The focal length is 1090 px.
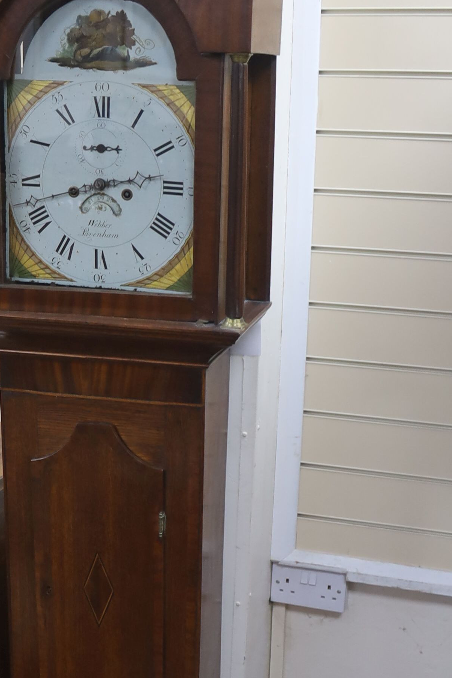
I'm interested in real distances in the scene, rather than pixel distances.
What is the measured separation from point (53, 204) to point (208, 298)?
29 centimetres

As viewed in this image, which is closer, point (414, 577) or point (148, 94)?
point (148, 94)

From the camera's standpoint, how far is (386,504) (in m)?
2.17

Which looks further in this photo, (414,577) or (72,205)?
(414,577)

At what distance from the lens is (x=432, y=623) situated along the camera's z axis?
7.14 feet

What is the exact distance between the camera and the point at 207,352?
65.8 inches

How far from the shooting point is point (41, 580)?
1835 mm

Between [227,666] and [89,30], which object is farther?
[227,666]

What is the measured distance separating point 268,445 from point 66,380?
485 millimetres

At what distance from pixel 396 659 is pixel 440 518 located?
1.03 feet

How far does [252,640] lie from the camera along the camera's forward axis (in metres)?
2.10

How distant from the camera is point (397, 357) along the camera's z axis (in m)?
2.12

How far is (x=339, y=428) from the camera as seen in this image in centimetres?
217

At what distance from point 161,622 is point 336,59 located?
41.6 inches

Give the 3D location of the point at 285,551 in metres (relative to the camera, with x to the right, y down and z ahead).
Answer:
(0.12, 0.43, 2.22)

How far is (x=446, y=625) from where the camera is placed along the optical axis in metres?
2.17

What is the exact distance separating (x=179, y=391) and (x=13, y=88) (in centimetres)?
53

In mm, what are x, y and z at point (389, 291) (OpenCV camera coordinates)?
(304, -86, 2107)

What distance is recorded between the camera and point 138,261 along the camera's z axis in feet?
5.50

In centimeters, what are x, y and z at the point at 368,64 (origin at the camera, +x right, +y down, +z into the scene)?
(25, -49, 206)

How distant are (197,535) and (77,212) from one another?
55 centimetres
